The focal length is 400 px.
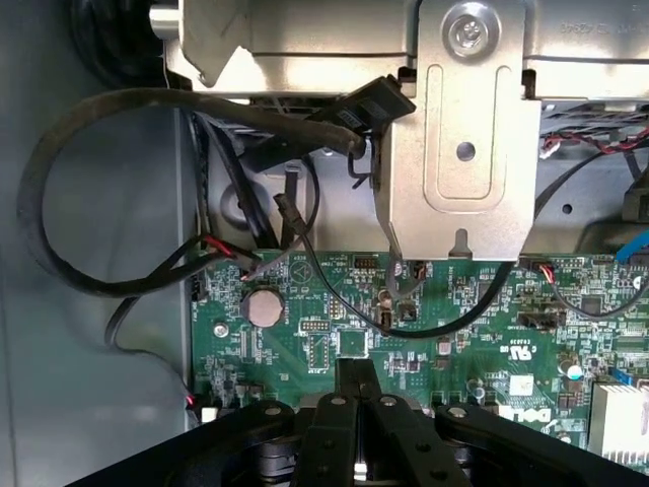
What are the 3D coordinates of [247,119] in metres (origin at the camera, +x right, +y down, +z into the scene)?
(-0.023, -0.038, 0.118)

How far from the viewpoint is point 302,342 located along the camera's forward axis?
220mm

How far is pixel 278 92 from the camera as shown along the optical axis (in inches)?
5.12

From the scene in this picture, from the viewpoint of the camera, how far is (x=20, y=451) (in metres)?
0.099

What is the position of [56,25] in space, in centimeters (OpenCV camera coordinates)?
(-7.7, -6.4, 11.4)

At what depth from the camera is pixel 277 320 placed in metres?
0.214

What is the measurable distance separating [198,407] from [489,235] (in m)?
0.169

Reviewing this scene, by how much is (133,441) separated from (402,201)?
0.140 meters

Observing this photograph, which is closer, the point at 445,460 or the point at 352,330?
the point at 445,460

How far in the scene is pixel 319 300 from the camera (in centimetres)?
21.7

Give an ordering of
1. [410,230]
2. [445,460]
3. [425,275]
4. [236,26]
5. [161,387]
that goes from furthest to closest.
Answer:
1. [425,275]
2. [161,387]
3. [410,230]
4. [236,26]
5. [445,460]

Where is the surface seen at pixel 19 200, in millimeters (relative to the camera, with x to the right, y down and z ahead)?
(-67, -10, 86)

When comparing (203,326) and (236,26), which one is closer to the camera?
(236,26)

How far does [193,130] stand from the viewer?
20.8cm

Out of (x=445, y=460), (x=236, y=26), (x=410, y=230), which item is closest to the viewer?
(x=445, y=460)

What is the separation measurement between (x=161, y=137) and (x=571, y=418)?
0.265 metres

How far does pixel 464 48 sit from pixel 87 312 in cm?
14.6

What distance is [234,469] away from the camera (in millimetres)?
89

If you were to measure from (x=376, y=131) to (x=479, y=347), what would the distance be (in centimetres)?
14.3

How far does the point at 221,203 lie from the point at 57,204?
113 millimetres

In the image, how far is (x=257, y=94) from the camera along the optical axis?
131mm

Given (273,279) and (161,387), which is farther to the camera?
(273,279)

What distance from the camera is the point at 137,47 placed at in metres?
0.131
